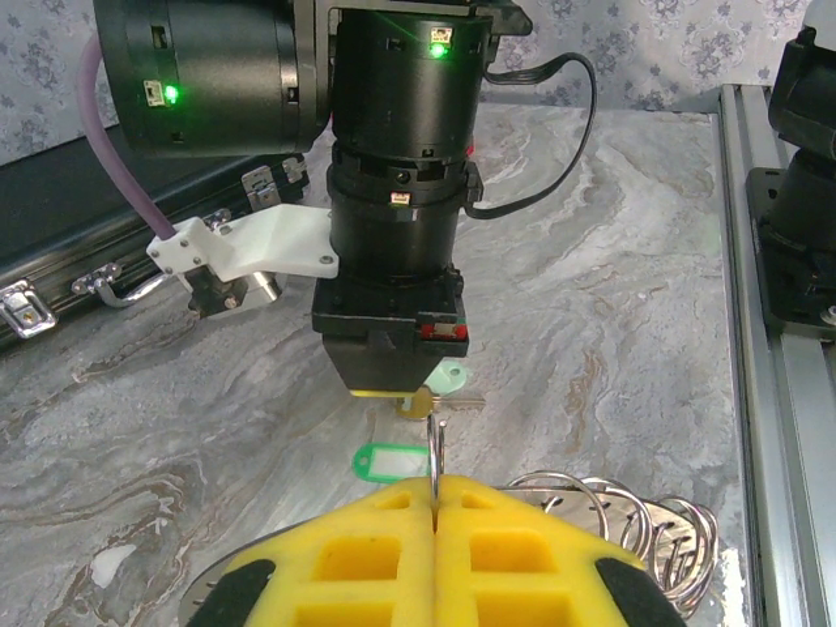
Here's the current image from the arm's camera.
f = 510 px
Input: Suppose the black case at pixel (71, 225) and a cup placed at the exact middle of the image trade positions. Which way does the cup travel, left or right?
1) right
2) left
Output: 2)
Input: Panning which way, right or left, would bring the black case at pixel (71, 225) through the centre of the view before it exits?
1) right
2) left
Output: 2)
